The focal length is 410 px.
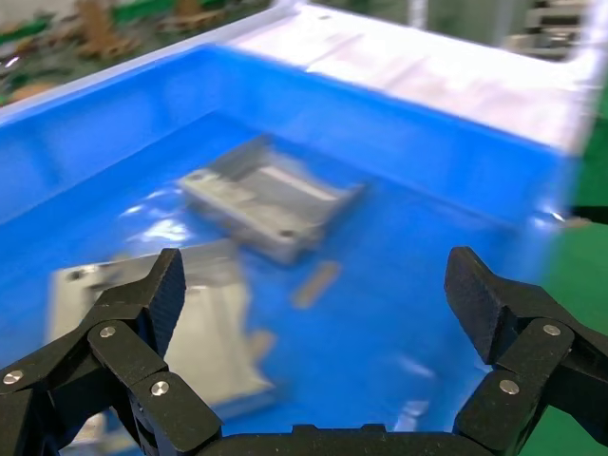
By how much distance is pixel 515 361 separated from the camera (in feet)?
0.316

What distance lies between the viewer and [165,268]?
138 millimetres

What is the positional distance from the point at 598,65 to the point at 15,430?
2.248ft

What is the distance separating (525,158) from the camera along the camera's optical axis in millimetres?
310

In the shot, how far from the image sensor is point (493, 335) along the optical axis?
0.410 ft

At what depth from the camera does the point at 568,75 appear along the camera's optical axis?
55.4 centimetres

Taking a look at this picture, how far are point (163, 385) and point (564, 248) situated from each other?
0.767m

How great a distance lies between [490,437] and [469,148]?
29.4 cm

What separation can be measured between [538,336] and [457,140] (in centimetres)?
25.9

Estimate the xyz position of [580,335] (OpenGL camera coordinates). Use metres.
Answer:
(0.070, -0.027, -0.106)

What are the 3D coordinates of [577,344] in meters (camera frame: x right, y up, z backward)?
(0.069, -0.030, -0.107)

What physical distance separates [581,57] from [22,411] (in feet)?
2.233

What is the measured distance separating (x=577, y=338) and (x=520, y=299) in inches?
0.72

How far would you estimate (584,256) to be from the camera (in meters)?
0.680

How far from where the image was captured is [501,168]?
326mm

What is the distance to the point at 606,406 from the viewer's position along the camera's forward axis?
0.328 feet

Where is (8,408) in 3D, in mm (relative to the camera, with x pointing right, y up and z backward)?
(-61, -37, -81)

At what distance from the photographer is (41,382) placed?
0.090 meters
